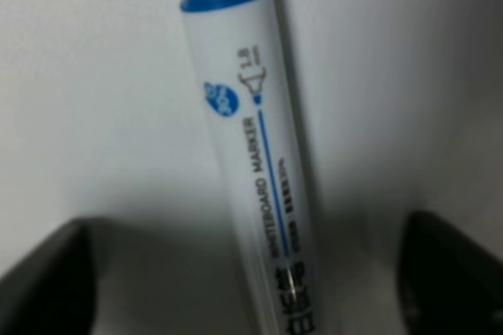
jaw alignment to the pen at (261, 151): 0.3 cm to the right, then 3.6 cm up
